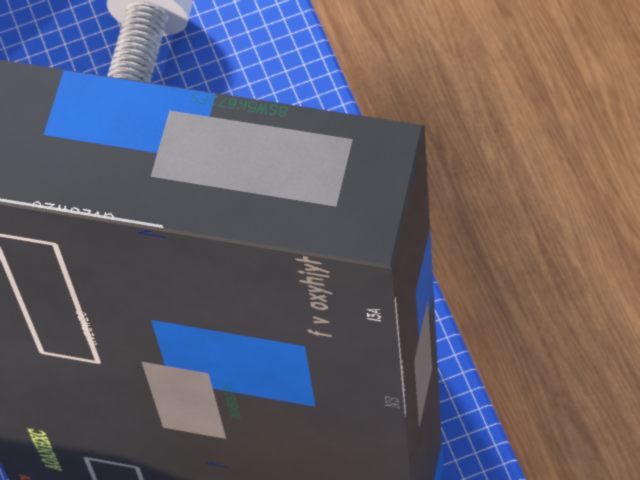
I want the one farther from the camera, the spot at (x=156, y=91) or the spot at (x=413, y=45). the spot at (x=413, y=45)
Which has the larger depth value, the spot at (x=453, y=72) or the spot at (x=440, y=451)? the spot at (x=453, y=72)
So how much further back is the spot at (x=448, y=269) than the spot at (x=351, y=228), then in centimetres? 112.8 cm
